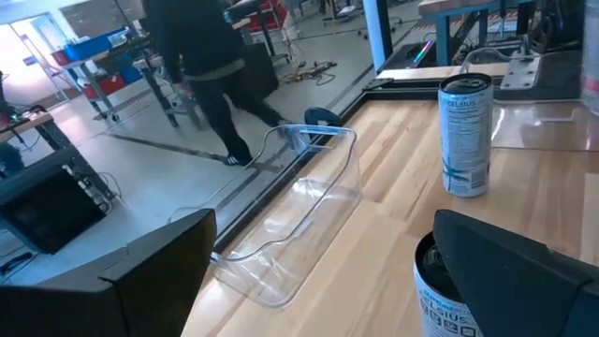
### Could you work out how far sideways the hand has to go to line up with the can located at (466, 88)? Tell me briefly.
Just about 174 millimeters to the right.

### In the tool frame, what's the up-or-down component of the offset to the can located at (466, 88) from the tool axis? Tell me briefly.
About 27 millimeters up.

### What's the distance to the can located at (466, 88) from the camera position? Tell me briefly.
Approximately 338 millimeters.

